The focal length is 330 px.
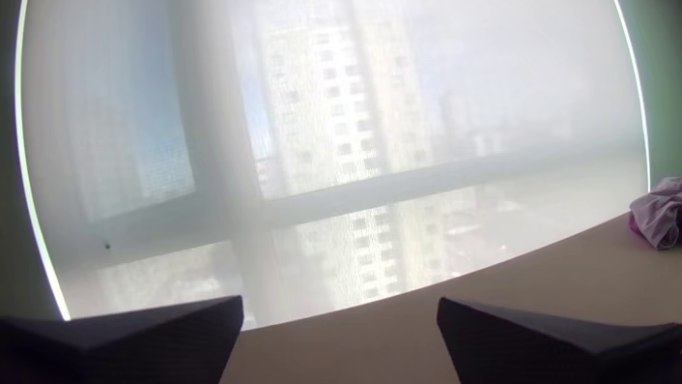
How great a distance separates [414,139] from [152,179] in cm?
48.7

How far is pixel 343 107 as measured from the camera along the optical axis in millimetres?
577

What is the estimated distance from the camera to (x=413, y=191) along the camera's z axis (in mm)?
623

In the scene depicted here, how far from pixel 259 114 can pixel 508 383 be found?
1.807 feet

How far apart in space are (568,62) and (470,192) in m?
0.467

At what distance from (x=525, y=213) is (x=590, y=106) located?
1.244 ft

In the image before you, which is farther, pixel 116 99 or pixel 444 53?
pixel 444 53

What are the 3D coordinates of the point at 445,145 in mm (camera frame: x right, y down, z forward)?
(203, -93, 624)

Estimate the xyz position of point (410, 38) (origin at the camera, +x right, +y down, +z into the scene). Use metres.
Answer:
(0.131, -0.297, 0.583)

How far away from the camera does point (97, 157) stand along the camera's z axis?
1.642 feet

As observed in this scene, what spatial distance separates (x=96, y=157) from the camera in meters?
0.500

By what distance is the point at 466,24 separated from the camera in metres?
0.600

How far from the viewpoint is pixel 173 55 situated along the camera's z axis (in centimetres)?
50.8

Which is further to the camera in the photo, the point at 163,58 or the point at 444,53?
the point at 444,53

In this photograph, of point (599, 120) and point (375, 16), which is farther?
point (599, 120)

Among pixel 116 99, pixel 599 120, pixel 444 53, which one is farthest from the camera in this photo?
pixel 599 120

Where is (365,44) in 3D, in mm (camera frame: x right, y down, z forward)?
(45, -272, 569)

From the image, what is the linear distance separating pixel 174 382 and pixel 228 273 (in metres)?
0.550

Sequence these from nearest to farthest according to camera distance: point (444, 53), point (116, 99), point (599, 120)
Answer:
point (116, 99), point (444, 53), point (599, 120)

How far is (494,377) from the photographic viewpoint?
0.069m

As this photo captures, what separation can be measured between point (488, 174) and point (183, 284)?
2.127 ft

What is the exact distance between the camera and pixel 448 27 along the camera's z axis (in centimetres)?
59.3

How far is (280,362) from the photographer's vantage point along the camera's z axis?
421 millimetres
